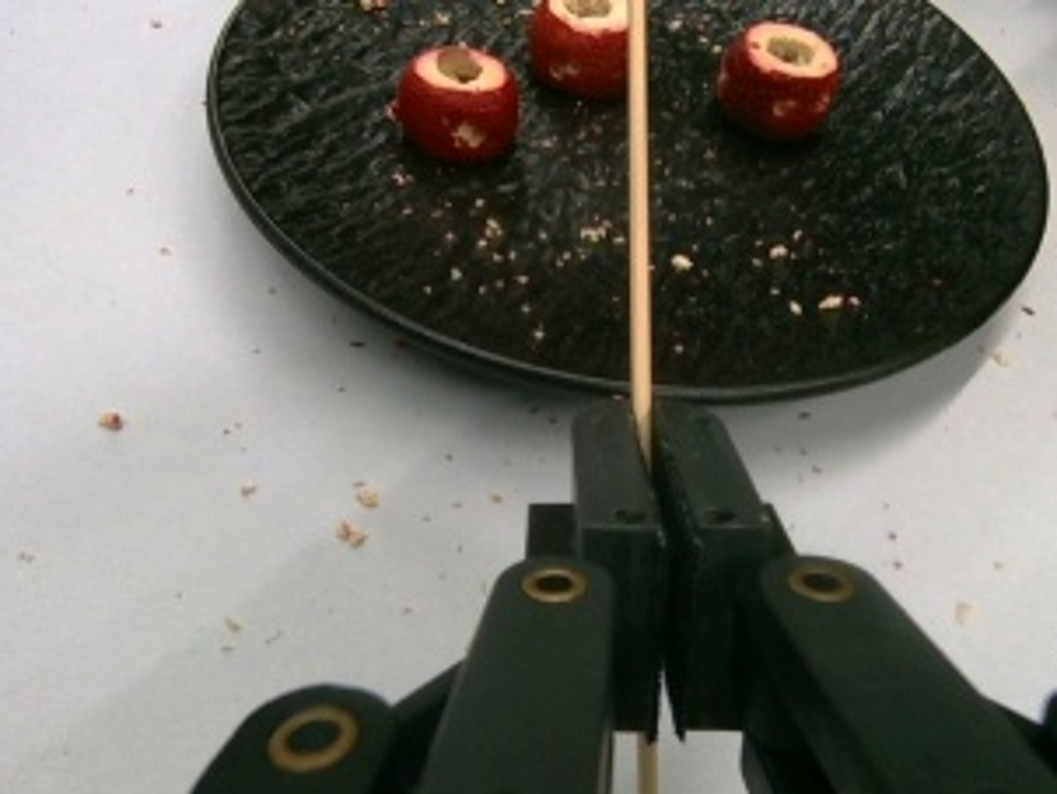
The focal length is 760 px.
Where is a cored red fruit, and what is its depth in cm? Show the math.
Pixel: (453, 110)
Opposite edges: (393, 104), (516, 104)
Span in the image = 516 - 393 = 123 px
True span ≈ 2.9 cm
Distance = focal length × true span / span in the image = 760 × 2.9 / 123 = 17.9 cm
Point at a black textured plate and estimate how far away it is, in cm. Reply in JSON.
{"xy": [845, 243], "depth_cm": 18.0}
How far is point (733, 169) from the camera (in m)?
0.198
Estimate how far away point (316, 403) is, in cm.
15.6
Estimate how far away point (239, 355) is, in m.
0.161
